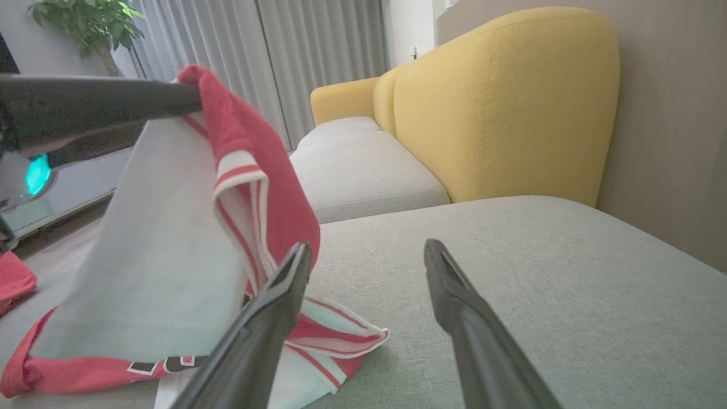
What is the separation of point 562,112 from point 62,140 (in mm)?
703

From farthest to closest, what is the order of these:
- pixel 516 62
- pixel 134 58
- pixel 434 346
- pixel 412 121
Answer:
pixel 134 58, pixel 412 121, pixel 516 62, pixel 434 346

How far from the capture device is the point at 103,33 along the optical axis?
8.404ft

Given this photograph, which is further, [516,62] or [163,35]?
[163,35]

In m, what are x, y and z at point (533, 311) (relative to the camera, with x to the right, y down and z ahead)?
(0.150, 0.074, 0.245)

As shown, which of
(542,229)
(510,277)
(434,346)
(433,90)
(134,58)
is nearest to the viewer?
(434,346)

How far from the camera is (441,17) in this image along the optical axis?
151.3 cm

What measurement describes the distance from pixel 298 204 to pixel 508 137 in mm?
547

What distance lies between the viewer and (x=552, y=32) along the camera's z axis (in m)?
0.498

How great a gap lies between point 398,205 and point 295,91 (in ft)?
11.281

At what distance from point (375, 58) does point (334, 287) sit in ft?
12.478

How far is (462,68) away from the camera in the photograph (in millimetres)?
600

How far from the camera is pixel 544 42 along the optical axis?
0.501 meters

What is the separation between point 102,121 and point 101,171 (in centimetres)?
306.5

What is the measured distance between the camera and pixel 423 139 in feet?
3.167

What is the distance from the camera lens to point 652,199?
52.3 centimetres

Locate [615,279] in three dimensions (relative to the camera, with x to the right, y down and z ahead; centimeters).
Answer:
(24.6, 5.1, 26.5)

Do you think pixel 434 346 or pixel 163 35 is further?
pixel 163 35

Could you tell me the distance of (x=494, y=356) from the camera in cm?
6.4

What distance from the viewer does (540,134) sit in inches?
22.12

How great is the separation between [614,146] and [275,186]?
750 mm

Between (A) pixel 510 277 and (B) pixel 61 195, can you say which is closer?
(A) pixel 510 277

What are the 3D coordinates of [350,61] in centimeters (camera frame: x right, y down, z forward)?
(-15.8, -204.9, 343.4)
